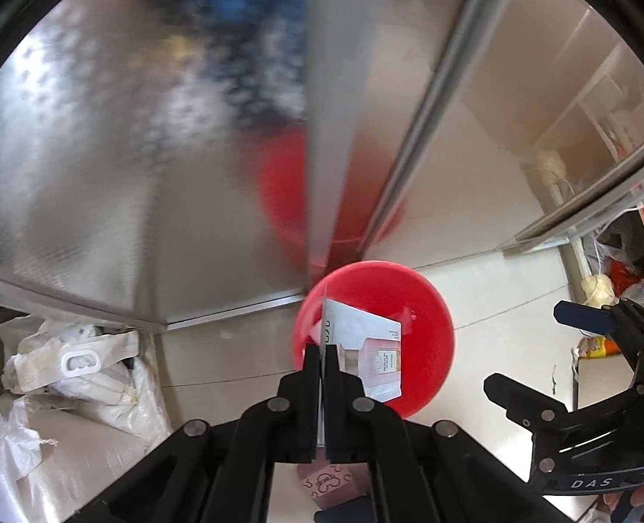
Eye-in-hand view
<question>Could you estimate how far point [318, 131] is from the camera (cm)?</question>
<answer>11.9 cm</answer>
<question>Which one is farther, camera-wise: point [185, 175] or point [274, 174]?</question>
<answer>Point [274, 174]</answer>
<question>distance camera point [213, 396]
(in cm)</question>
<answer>43.2 cm</answer>
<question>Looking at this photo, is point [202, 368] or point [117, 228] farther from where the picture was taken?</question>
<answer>Point [202, 368]</answer>
